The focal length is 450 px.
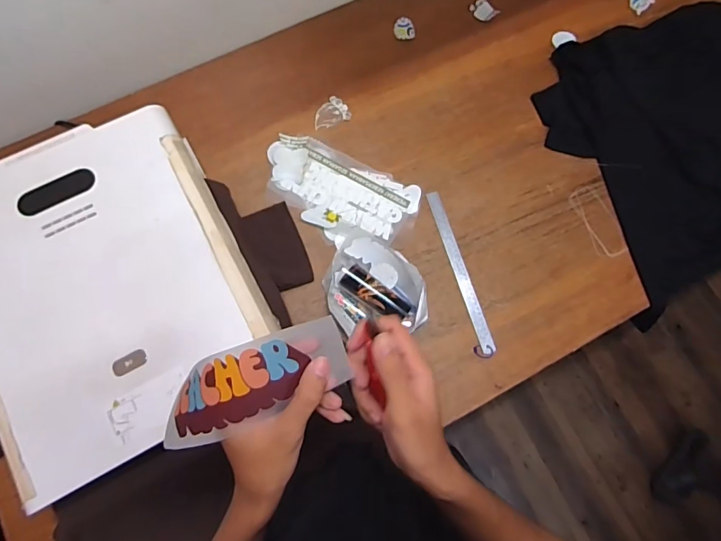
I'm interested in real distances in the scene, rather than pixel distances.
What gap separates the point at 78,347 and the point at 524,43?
107.7cm

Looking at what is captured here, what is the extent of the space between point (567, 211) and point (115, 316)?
2.797 ft

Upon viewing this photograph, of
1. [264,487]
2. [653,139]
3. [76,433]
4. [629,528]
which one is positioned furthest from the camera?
[629,528]

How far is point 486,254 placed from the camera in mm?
889

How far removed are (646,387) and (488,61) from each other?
1338 mm

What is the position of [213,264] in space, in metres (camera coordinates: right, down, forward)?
(-0.226, -0.009, 0.677)

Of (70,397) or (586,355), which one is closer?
(70,397)

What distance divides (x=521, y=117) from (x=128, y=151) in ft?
2.56

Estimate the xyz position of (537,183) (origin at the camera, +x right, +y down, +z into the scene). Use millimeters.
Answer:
(367, -182, 937)

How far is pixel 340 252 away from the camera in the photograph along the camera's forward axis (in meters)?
0.83

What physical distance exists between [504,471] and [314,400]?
149.5 cm

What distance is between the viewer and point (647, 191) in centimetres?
90.9

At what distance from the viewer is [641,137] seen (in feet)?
3.08

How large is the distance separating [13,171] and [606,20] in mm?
1263

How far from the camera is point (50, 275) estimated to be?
2.159 feet

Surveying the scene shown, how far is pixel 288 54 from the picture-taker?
99.8 cm

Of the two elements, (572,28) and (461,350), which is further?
(572,28)

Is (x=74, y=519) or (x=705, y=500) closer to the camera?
(x=74, y=519)

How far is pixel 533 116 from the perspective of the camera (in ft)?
3.20

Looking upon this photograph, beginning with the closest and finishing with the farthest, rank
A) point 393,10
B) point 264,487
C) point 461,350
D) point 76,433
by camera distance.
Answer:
point 264,487 < point 76,433 < point 461,350 < point 393,10

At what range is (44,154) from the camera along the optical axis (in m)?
0.72

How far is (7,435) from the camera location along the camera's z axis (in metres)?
0.60

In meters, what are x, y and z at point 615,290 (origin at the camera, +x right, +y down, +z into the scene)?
(0.497, 0.039, 0.885)
